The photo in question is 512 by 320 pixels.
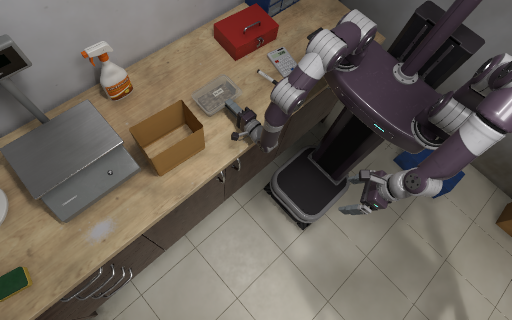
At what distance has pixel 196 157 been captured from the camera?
1166mm

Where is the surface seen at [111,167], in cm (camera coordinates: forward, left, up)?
(104.2, 50.3, -2.6)

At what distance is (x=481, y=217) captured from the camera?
2.209 m

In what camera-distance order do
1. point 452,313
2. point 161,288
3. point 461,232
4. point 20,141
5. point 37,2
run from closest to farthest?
point 37,2 < point 20,141 < point 161,288 < point 452,313 < point 461,232

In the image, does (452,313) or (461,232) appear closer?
(452,313)

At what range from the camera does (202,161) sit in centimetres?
116.2

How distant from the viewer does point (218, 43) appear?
1.404 m

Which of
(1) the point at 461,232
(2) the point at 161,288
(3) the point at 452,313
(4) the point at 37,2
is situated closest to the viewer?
(4) the point at 37,2

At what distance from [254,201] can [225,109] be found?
3.110 ft

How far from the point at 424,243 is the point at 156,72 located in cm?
202.7

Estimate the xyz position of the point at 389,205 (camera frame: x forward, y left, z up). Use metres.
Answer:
(2.164, -0.966, -0.329)

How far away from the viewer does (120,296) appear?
174.7 cm

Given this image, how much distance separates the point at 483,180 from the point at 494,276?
2.346 ft

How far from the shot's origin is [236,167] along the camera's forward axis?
1.405m

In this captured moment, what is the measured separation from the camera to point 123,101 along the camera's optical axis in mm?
1227

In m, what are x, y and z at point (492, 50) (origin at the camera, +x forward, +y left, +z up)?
(1.799, -1.422, 0.658)

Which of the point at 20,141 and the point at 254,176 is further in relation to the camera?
the point at 254,176

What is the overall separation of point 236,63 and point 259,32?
0.560ft

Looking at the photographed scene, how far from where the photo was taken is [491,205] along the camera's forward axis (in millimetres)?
2258

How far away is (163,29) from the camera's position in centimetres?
128.7

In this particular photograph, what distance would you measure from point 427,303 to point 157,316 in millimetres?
1685

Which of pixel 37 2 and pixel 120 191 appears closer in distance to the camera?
pixel 37 2

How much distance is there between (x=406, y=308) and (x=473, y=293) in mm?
497
